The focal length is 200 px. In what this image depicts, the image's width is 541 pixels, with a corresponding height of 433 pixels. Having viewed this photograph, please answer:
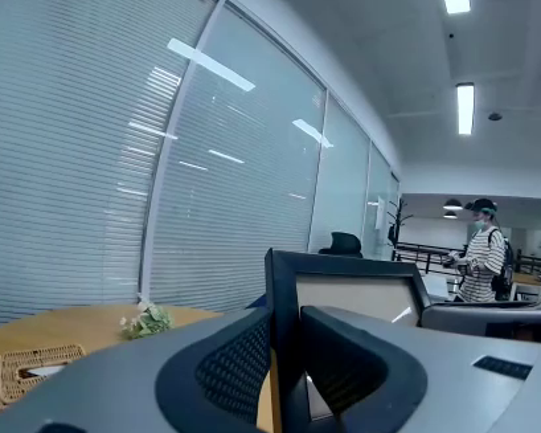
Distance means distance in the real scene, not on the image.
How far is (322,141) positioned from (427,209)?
13.347 ft

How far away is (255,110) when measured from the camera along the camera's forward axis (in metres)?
1.025

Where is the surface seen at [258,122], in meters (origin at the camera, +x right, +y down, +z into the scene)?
(-0.070, -0.523, 1.044)

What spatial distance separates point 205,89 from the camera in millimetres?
813

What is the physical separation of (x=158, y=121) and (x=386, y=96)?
337.7 cm

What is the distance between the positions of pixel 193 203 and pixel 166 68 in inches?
23.59

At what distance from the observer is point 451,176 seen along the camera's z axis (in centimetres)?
301.7

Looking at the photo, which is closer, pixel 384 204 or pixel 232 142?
pixel 232 142

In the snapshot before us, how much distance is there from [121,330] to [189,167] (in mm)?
659

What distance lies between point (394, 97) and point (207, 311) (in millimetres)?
3696

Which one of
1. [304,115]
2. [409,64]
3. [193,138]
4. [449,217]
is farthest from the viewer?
[449,217]

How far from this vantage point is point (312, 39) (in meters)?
1.328

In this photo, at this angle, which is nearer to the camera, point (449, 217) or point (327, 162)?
point (327, 162)

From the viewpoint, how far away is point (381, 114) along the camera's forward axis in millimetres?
2543

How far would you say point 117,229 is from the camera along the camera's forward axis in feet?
2.105

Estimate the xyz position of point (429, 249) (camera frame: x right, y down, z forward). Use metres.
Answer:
(3.191, 0.692, 3.326)

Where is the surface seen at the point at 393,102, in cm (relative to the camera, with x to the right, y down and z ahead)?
(203.6, -190.5, 269.7)

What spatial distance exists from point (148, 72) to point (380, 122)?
2947 mm

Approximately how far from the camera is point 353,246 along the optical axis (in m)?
1.578

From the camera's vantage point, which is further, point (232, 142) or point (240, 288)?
point (240, 288)

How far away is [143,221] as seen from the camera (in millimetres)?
711

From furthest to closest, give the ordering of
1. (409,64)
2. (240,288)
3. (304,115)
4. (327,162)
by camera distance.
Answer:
(409,64), (327,162), (304,115), (240,288)

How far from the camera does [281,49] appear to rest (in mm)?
1097
